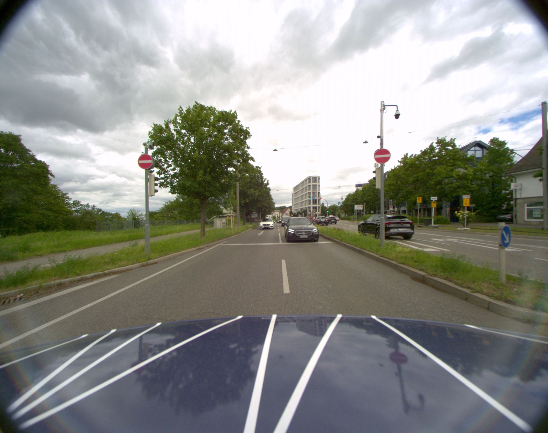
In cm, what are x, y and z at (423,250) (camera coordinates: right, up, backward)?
(654, -140, -849)

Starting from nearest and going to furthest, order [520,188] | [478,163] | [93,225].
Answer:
[520,188] → [478,163] → [93,225]

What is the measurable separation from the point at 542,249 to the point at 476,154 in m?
37.9

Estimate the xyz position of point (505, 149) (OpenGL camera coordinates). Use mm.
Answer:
(35225, 10596, -29406)

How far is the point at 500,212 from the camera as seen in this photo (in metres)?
29.2

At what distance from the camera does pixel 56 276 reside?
16.4 ft

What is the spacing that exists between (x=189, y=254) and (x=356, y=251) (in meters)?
7.30

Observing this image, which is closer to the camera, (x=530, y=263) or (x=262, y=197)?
(x=530, y=263)

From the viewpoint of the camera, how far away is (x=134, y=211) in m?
73.8

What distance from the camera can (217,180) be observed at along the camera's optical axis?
1389 cm

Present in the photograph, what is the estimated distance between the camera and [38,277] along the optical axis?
4998 mm

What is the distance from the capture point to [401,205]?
46105 millimetres

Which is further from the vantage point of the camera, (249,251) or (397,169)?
(397,169)

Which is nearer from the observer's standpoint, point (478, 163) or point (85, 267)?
point (85, 267)

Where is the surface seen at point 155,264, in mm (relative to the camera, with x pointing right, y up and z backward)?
(-4228, -1628, -6789)

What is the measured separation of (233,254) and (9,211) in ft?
111

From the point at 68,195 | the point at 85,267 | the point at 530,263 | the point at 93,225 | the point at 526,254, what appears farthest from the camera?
the point at 93,225

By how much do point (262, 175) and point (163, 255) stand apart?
78.4ft

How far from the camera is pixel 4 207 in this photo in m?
19.8

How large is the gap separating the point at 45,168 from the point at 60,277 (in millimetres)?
31784

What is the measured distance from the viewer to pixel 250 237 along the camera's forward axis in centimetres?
1552

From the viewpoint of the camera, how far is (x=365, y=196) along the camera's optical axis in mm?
69601

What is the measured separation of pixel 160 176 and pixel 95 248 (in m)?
5.14
